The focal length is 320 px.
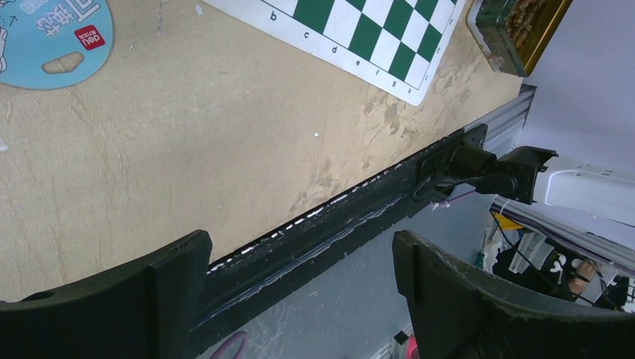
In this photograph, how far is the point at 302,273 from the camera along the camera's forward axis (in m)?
0.435

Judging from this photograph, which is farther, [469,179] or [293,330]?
[469,179]

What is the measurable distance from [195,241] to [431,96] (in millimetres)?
420

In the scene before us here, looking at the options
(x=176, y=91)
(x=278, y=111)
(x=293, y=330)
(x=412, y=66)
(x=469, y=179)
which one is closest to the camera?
(x=176, y=91)

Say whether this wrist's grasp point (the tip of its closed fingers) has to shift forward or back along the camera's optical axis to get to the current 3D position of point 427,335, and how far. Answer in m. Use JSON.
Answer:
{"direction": "back", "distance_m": 0.039}

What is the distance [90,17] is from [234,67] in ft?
0.321

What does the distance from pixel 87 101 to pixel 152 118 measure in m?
0.041

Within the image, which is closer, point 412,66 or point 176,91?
point 176,91

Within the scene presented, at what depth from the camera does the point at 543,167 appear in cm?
44.1

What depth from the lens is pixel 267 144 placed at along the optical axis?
31.6cm

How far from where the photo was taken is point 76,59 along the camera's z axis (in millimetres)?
196

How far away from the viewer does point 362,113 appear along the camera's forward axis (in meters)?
0.384

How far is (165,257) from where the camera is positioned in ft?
0.344

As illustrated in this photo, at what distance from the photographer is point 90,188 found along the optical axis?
9.17 inches

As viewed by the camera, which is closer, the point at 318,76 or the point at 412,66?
the point at 318,76

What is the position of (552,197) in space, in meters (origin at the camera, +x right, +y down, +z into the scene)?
(0.317, 0.021, 0.439)

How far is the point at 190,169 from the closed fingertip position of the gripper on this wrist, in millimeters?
170

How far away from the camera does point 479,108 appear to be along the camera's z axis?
578mm

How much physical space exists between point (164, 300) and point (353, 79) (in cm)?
30.4

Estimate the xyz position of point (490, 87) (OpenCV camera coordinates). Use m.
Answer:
(0.298, -0.169, 0.569)

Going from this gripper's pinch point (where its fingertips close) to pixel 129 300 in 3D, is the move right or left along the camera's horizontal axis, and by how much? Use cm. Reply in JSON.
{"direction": "left", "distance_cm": 4.3}

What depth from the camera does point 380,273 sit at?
58.7 centimetres

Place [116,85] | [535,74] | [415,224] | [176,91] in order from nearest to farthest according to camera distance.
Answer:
1. [116,85]
2. [176,91]
3. [415,224]
4. [535,74]

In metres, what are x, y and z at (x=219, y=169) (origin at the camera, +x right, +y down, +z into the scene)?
(-0.094, -0.012, 0.295)

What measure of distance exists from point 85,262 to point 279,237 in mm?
189

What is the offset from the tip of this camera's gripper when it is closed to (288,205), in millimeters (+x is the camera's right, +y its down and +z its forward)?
(-31, 1, 225)

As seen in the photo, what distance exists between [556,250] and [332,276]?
1.191m
